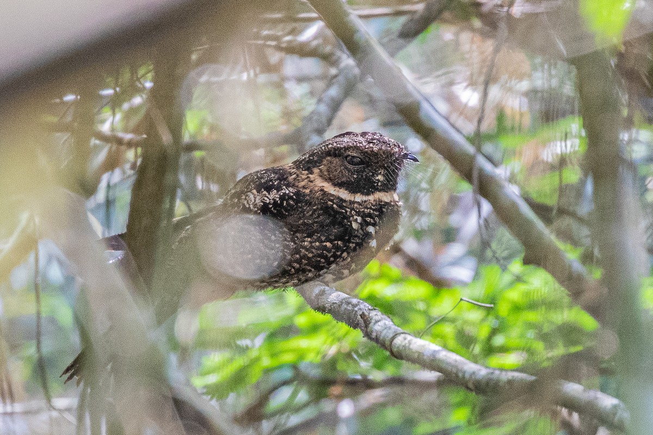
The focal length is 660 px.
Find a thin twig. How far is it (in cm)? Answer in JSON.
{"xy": [39, 327], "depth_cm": 42.5}
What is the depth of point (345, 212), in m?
0.425
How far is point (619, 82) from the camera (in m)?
0.376
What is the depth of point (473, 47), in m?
0.409
